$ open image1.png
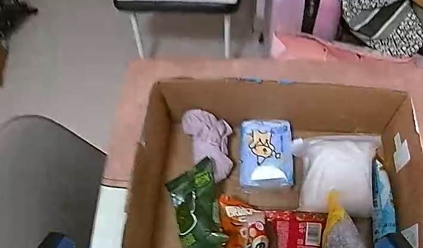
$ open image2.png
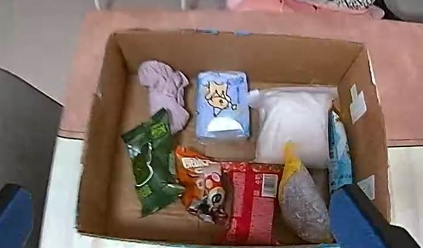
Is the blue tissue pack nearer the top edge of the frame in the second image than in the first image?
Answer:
yes
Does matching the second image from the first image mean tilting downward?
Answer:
yes
